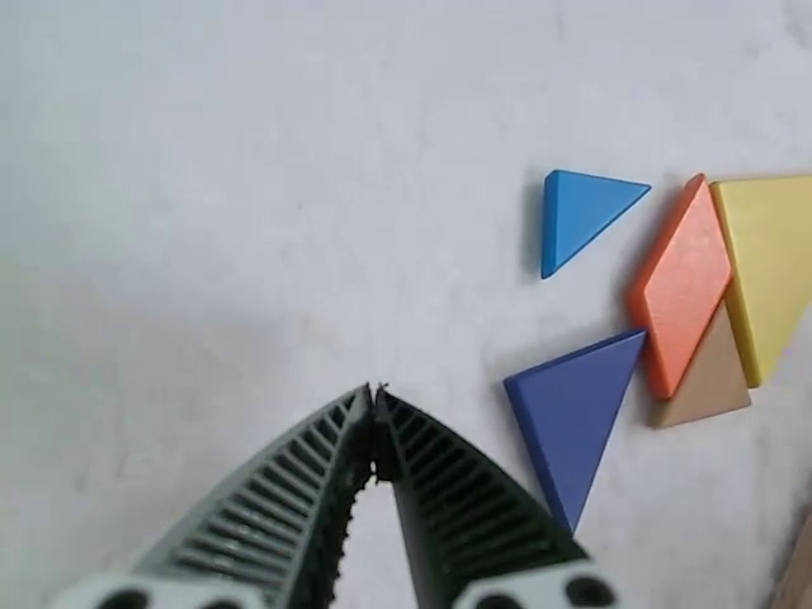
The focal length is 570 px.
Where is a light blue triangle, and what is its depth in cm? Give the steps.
Position in the image: (582, 216)
Opposite edges: (547, 175), (599, 235)
Size in pixels = √((599 − 547)² + (235 − 175)²) = 79 px
Real size ≈ 2.4 cm
Depth = focal length × real size ÷ size in pixels = 570 × 2.4 ÷ 79 = 17.3 cm
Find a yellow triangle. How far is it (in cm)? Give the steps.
Position in the image: (768, 267)
Opposite edges: (761, 178), (775, 364)
Size in pixels = √((775 − 761)² + (364 − 178)²) = 187 px
Real size ≈ 6.0 cm
Depth = focal length × real size ÷ size in pixels = 570 × 6.0 ÷ 187 = 18.3 cm
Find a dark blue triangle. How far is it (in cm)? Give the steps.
Position in the image: (577, 411)
Opposite edges: (508, 395), (610, 433)
Size in pixels = √((610 − 508)² + (433 − 395)²) = 109 px
Real size ≈ 3.1 cm
Depth = focal length × real size ÷ size in pixels = 570 × 3.1 ÷ 109 = 16.2 cm
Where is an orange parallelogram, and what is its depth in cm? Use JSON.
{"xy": [685, 286], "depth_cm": 17.7}
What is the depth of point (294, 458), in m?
0.101
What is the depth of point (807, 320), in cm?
19.4
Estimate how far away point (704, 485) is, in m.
0.177
